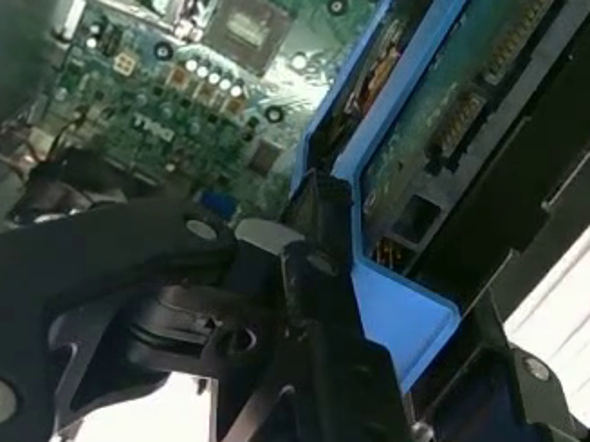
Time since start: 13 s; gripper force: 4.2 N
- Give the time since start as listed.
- 13 s
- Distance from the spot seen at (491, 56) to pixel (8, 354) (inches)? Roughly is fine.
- 3 in
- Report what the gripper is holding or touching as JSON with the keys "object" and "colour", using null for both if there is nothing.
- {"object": "plastic frame-like part", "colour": "blue"}
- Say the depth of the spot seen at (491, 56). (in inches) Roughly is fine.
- 5 in
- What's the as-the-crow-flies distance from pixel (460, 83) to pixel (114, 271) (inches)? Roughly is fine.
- 3 in
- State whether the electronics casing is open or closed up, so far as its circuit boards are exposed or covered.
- Open, boards exposed
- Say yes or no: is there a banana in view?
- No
